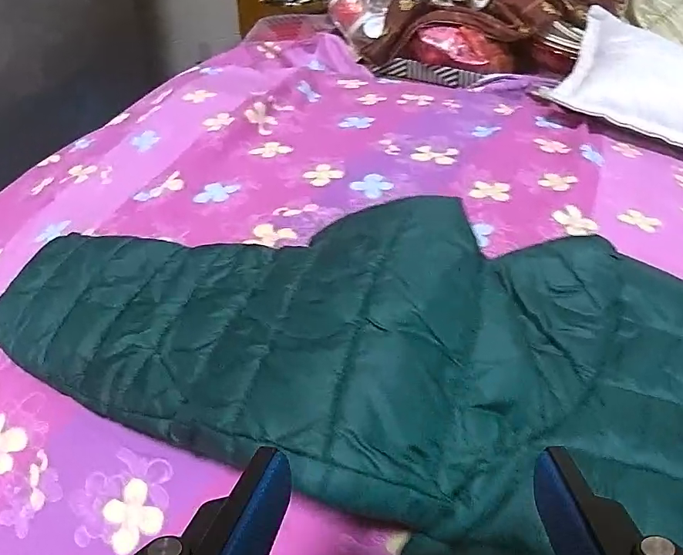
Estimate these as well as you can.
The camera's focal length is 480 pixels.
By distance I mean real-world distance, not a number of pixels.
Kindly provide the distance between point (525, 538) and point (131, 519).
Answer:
roughly 19.0 centimetres
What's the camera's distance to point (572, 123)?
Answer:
roughly 53.4 centimetres
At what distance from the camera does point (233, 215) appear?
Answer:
roughly 40.7 centimetres
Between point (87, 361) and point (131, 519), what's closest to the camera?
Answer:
point (131, 519)
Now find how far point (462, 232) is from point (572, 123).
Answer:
roughly 41.4 centimetres
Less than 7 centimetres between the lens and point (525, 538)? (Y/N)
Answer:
N
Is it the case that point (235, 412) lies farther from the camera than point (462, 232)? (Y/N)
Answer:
N
